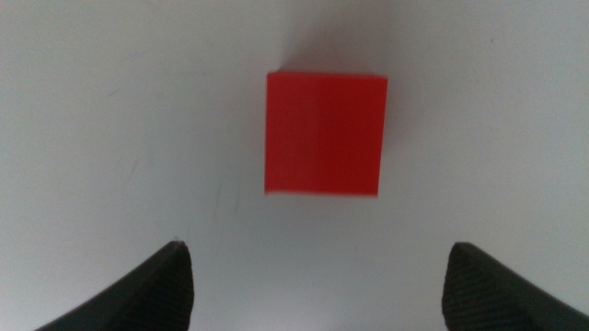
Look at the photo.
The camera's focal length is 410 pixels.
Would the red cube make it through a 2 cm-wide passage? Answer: no
